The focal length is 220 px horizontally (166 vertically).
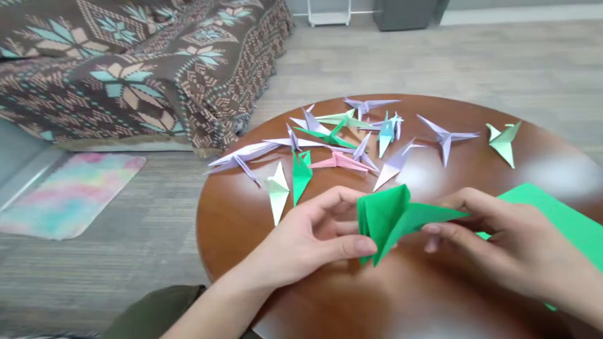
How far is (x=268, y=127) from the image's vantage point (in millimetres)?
457

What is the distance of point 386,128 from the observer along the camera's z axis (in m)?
0.364

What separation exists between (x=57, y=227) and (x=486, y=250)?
1.699 metres

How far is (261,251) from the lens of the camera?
176 mm

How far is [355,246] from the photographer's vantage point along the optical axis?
140 mm

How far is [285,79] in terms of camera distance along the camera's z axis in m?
1.977

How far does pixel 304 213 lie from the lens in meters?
0.180

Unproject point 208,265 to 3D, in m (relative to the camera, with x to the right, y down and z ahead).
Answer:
(-0.114, 0.157, 0.268)

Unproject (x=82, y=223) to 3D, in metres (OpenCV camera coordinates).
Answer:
(-1.054, 0.359, 1.169)

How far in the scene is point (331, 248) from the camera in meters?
0.145

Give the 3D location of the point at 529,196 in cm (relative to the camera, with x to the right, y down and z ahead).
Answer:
(31.1, 4.8, 27.0)

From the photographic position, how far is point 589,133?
132.5 cm

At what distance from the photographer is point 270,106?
1767 millimetres
